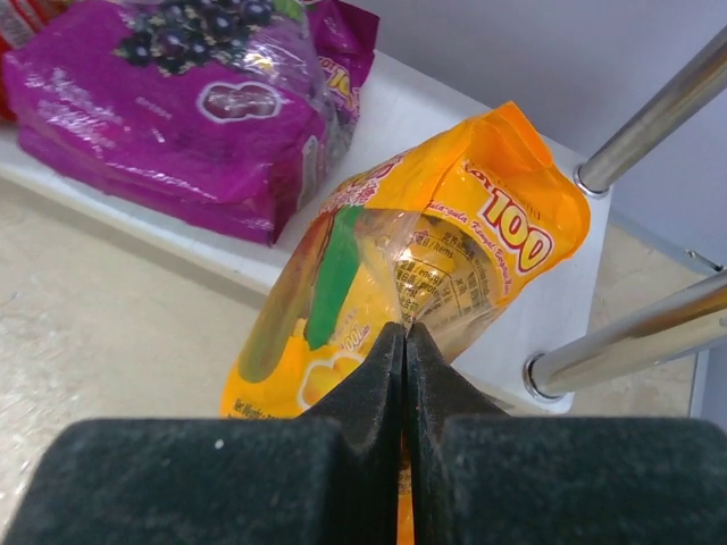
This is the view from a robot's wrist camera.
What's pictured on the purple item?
dark round fruit, like blackcurrants
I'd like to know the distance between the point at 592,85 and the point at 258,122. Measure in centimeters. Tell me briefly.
25.9 centimeters or so.
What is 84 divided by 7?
12
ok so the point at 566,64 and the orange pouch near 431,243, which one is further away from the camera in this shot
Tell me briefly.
The point at 566,64 is further.
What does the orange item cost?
can't tell from the photo
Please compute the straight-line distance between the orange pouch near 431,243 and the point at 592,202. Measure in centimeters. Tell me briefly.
Estimated: 25.2 centimeters.
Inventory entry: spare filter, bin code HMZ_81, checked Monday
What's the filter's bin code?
HMZ_81
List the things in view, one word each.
packets, shelf, poles, gripper
